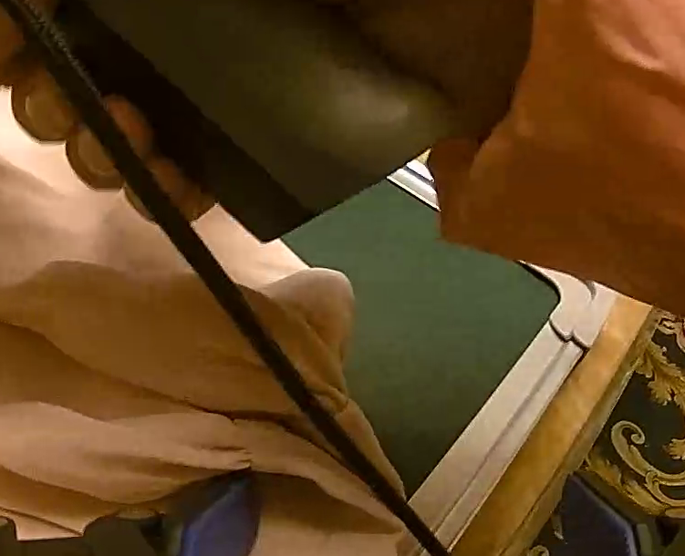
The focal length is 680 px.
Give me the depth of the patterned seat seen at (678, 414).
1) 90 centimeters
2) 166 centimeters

1

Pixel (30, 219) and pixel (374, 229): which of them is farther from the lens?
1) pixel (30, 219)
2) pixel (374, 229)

2

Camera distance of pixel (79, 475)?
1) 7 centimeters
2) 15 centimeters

2

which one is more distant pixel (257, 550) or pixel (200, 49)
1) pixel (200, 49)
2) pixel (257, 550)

2

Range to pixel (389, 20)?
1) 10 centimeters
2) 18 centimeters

1

